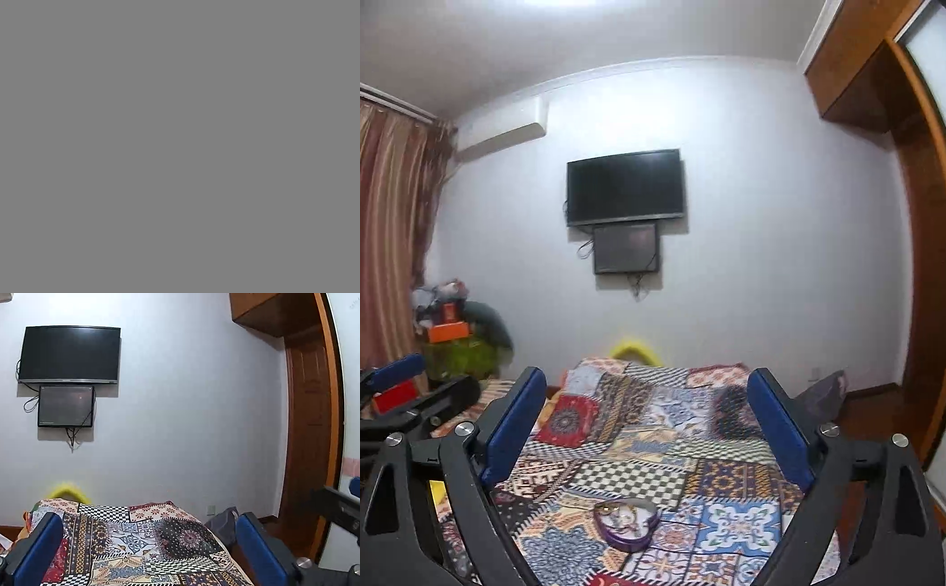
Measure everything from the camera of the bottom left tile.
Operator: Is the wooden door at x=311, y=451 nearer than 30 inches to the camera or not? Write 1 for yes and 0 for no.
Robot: 0
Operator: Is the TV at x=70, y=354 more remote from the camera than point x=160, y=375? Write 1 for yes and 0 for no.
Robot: 0
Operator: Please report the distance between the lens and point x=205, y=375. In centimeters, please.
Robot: about 187.0 centimeters
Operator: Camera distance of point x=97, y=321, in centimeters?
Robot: about 149.8 centimeters
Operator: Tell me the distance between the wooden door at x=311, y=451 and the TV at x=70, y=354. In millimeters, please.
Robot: about 2180 millimeters
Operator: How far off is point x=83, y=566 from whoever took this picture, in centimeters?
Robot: about 61.1 centimeters
